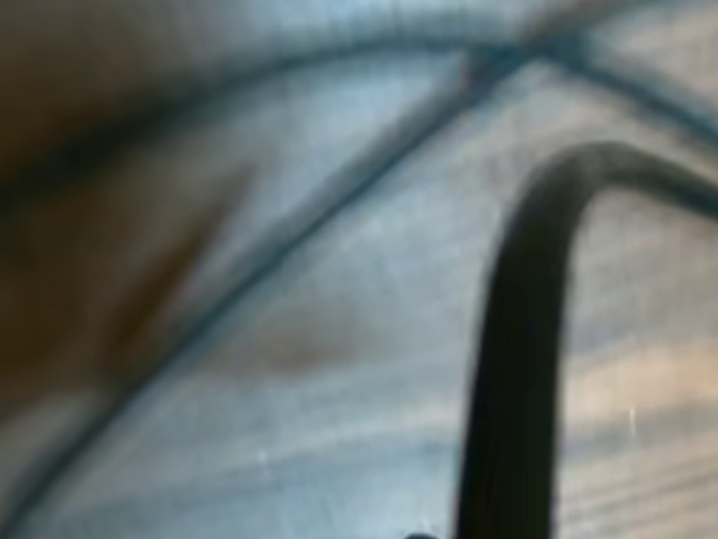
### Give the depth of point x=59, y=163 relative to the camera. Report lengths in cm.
11 centimetres.

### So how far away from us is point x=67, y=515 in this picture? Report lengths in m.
0.12 metres.

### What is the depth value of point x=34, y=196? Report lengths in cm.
11 centimetres.

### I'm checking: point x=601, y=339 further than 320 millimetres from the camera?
No.

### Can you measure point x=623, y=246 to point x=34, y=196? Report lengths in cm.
8 centimetres.

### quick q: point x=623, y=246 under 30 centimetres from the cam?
Yes.

